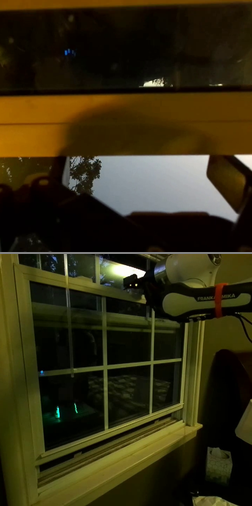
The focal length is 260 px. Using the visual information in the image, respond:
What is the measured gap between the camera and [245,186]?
0.132 metres

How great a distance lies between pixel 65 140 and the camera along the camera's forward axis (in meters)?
0.137

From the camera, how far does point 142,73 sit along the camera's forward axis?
0.157 metres

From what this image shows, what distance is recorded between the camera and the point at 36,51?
0.150m

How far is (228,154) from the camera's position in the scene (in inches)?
5.69

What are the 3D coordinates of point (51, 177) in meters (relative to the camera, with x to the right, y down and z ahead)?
(-0.034, 0.024, 0.115)

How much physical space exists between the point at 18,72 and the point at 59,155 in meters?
0.058

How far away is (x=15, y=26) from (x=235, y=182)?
148 mm

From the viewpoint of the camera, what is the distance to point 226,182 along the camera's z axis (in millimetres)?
148

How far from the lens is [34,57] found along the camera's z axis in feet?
0.492

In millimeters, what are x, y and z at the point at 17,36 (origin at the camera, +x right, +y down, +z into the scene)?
(-65, -53, 147)

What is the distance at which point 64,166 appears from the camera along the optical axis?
0.132m

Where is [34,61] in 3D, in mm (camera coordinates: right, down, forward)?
(-55, -40, 150)

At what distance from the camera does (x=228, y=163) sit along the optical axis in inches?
5.74
